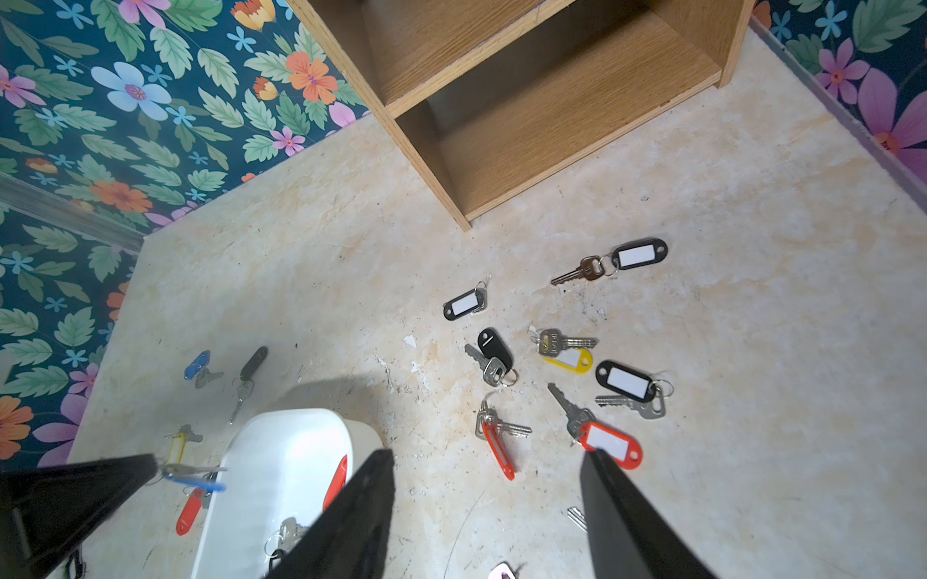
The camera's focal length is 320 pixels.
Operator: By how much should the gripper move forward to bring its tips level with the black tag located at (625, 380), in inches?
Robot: 5.8 in
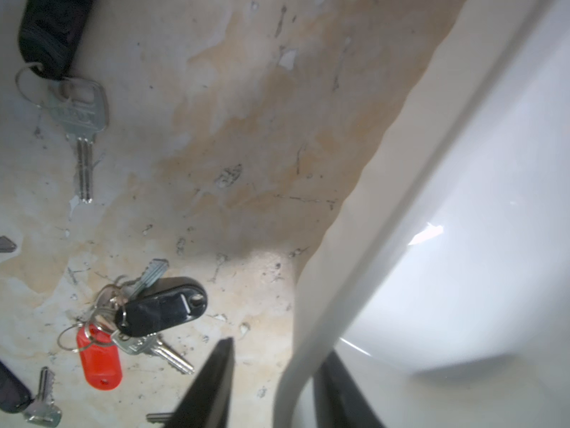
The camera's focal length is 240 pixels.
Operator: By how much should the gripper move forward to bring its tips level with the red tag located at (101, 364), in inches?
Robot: 1.2 in
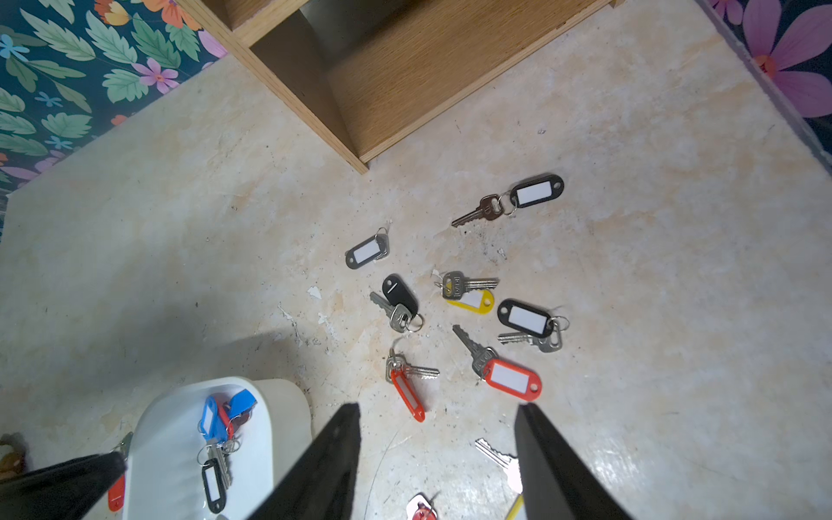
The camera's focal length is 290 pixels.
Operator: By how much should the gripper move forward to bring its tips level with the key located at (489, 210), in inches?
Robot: 8.4 in
